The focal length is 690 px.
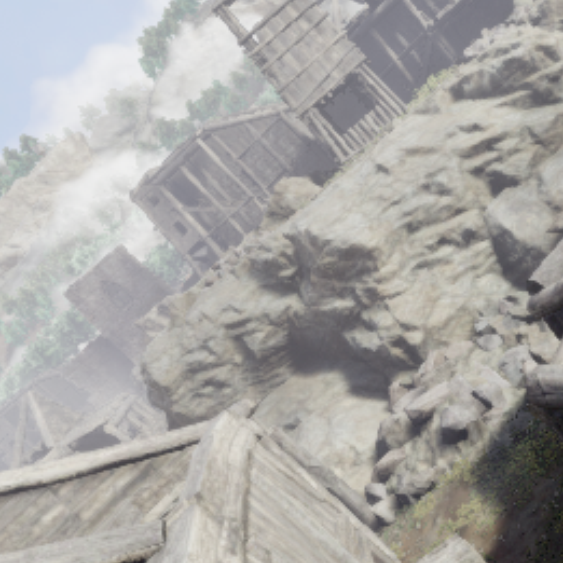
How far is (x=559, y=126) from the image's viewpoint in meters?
20.6

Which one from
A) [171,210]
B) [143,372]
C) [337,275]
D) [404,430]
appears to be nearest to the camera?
[404,430]

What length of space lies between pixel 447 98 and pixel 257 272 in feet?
29.2

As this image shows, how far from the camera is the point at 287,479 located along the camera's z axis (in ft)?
42.9

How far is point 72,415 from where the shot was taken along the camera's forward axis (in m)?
43.7

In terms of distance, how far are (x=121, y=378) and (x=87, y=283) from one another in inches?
347

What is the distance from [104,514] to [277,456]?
3.18 m

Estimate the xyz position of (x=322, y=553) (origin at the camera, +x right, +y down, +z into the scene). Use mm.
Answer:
(711, 4240, 11086)

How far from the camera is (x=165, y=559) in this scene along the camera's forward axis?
7.98 m

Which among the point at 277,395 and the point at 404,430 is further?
the point at 277,395

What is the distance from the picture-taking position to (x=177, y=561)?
7.54 metres

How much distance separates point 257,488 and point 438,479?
5615mm

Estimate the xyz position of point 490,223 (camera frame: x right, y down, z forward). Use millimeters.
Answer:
(6195, -1738, 19581)

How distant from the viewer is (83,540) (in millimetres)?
8942

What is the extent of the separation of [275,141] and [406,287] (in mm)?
31449

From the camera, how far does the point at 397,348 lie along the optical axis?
19.2 m

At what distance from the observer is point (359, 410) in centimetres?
2006

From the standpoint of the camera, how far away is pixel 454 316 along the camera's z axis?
61.9ft

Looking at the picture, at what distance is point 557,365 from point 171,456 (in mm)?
7801

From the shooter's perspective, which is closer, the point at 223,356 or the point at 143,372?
the point at 223,356

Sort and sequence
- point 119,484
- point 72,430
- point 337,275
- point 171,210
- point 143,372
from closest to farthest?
point 119,484 → point 337,275 → point 143,372 → point 72,430 → point 171,210

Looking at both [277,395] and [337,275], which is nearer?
[337,275]

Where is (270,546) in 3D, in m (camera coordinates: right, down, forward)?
(-0.07, 3.40, 9.23)
